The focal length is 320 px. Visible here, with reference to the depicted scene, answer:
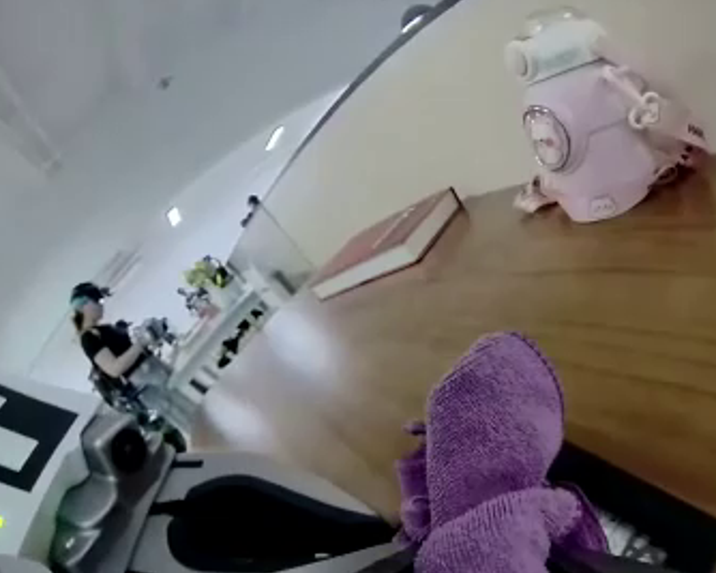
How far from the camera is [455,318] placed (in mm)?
254

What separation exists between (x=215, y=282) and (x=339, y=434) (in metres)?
2.02

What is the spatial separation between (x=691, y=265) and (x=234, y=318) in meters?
1.81

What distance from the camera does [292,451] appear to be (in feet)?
0.88

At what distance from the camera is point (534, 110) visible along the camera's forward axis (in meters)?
0.23

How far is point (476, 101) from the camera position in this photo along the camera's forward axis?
0.41 meters

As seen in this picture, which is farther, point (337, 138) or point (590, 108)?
point (337, 138)

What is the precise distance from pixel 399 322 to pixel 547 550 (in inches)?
10.45

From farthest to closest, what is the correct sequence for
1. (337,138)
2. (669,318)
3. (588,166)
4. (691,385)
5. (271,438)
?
(337,138), (271,438), (588,166), (669,318), (691,385)

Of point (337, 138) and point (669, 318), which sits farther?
point (337, 138)

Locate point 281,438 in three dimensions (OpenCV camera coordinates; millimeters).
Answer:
(-81, 140, 303)

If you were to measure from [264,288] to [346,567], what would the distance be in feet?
4.83

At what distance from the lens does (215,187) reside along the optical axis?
5309 mm

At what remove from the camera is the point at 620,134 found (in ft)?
0.64

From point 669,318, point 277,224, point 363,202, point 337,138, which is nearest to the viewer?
point 669,318

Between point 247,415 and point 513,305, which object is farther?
point 247,415

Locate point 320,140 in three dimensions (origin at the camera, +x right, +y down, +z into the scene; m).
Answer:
(-0.093, -0.319, 0.757)

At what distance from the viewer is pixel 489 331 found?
209 mm

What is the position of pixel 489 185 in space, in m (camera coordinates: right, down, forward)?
(0.190, -0.164, 0.483)

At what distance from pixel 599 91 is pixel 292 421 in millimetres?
385

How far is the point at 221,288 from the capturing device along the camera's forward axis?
208.6 cm

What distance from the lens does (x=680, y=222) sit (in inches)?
6.42

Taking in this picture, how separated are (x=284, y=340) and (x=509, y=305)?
17.42 inches
